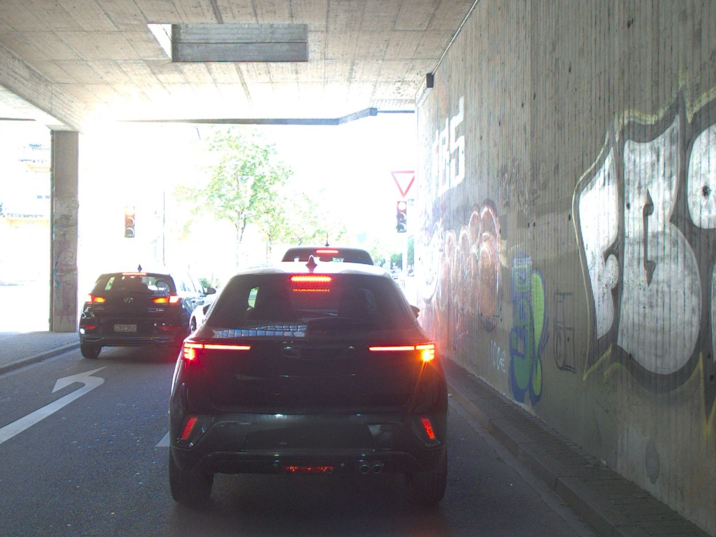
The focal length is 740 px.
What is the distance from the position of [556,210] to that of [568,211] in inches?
14.3

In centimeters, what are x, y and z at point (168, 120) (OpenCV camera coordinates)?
(-450, -333, 1734)

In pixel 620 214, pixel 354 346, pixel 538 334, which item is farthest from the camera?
pixel 538 334

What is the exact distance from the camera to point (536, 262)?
24.3 ft

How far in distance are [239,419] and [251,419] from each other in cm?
12

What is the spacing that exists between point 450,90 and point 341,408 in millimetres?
8697

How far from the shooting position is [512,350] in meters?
8.34

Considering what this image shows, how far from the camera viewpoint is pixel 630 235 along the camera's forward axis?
5231 millimetres

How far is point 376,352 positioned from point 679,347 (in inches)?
74.7

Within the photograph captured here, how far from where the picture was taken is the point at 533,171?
293 inches

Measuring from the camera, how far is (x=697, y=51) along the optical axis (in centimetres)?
436

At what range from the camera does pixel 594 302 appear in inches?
233

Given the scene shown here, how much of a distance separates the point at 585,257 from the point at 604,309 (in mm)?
580

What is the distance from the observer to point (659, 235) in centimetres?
481

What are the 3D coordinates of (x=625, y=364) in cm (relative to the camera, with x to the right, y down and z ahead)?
(193, 66, 535)

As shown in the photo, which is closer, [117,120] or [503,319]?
[503,319]

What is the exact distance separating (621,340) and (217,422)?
2977mm

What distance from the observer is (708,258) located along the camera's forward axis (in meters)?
4.22

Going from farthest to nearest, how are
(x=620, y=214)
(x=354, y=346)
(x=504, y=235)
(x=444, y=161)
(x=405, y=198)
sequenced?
(x=405, y=198) > (x=444, y=161) > (x=504, y=235) > (x=620, y=214) > (x=354, y=346)

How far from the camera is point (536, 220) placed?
7.39 meters

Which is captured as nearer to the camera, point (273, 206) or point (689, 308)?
point (689, 308)

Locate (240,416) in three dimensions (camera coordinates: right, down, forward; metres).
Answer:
(-0.67, 0.81, 4.22)

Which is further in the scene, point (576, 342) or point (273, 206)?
point (273, 206)
